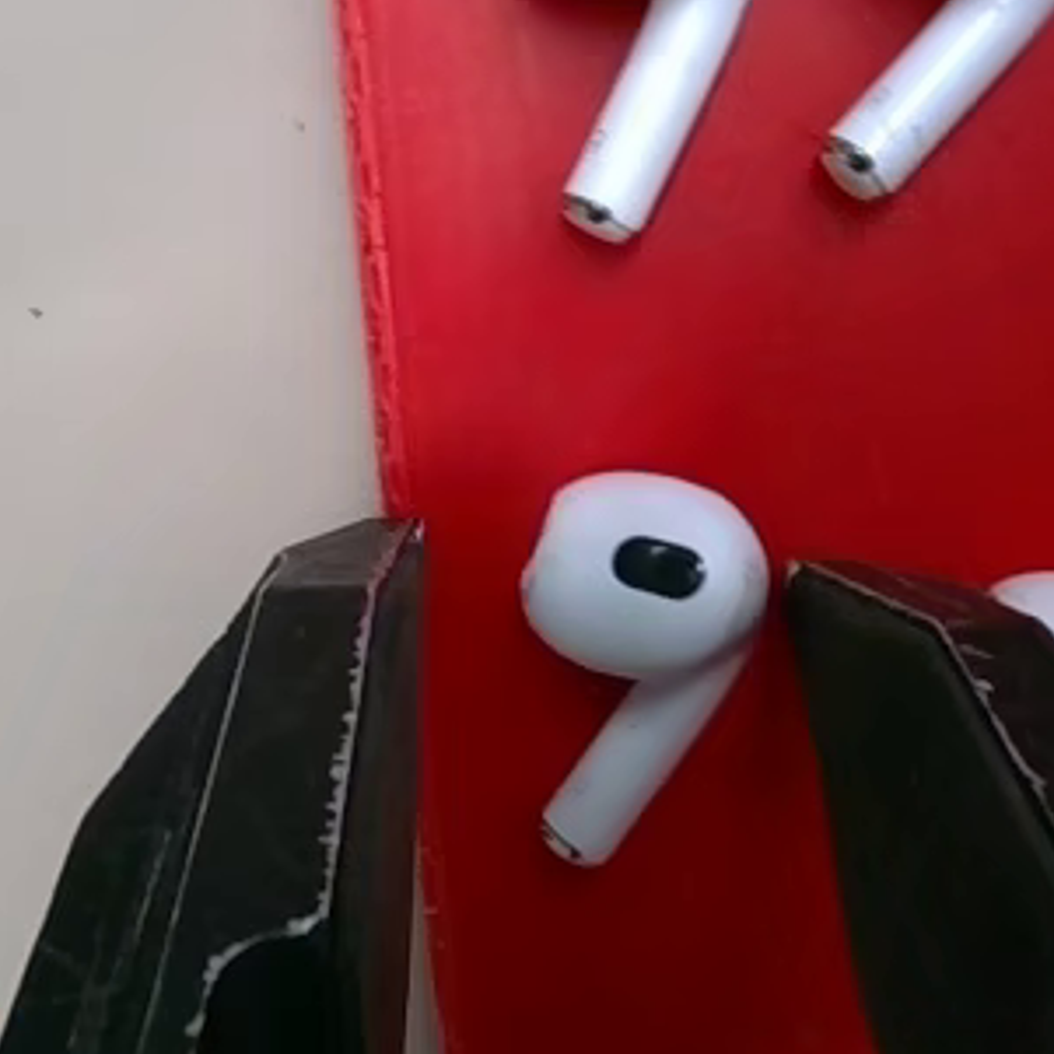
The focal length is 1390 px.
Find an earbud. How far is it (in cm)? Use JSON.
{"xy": [635, 618], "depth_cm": 9.6}
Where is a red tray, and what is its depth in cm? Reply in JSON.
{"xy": [807, 369], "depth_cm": 10.6}
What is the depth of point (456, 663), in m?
0.107
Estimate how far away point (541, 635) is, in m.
0.101
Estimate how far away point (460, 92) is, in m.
0.103
